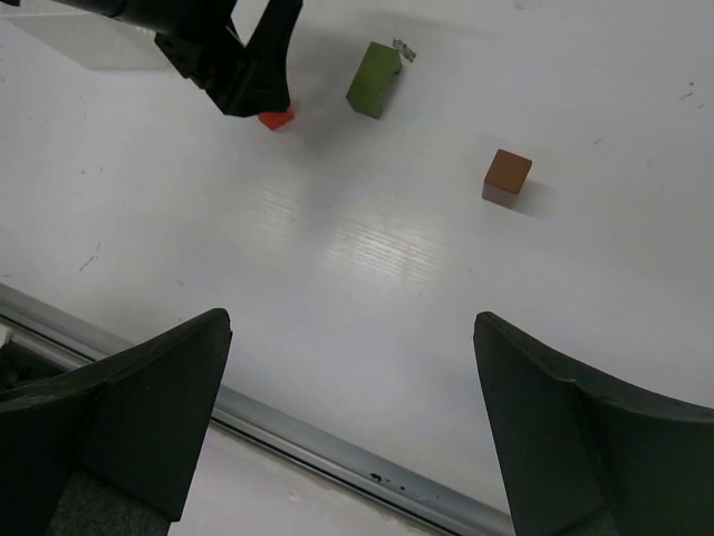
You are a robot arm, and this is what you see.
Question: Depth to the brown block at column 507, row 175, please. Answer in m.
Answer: 0.350

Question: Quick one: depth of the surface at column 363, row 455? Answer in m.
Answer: 0.418

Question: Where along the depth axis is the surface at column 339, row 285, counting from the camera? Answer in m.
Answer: 0.435

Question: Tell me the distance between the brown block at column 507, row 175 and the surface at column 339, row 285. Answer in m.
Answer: 0.187

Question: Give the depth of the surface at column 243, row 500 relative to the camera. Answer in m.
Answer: 0.436

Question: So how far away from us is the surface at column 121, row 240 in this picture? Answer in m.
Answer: 0.497

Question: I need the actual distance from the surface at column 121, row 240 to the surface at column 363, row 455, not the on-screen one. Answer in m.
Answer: 0.357

